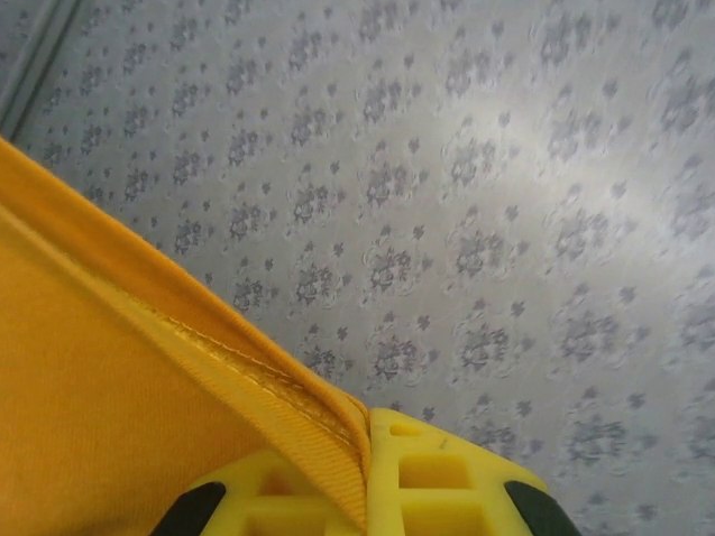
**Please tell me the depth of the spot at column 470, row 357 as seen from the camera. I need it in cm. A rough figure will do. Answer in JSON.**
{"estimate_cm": 40}

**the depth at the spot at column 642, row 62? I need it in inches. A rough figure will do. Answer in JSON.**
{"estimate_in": 14}

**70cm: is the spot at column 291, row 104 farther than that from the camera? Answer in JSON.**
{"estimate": false}

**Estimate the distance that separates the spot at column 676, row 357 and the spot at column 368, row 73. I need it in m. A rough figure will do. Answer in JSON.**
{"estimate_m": 0.38}

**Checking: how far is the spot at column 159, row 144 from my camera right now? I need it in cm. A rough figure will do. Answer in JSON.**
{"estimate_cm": 56}

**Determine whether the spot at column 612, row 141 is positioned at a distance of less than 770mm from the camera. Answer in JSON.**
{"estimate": true}

